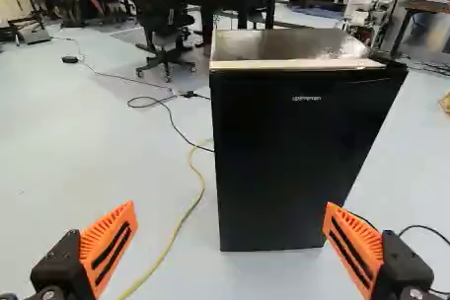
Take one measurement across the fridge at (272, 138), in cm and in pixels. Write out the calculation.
Real size ~ 44.9 cm
Endpoints: (213, 141), (377, 135)
Size in the image = sqrt((377 - 213)**2 + (141 - 135)**2) = 164 px
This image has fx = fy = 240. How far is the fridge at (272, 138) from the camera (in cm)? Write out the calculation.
Distance = focal length * real size / size in the image = 240 * 44.9 / 164 = 65.7 cm
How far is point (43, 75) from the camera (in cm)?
260.1
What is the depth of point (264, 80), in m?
0.540
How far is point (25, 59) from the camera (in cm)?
306.3
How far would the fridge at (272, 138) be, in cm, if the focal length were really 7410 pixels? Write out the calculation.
Distance = focal length * real size / size in the image = 7410 * 44.9 / 164 = 2028.7 cm
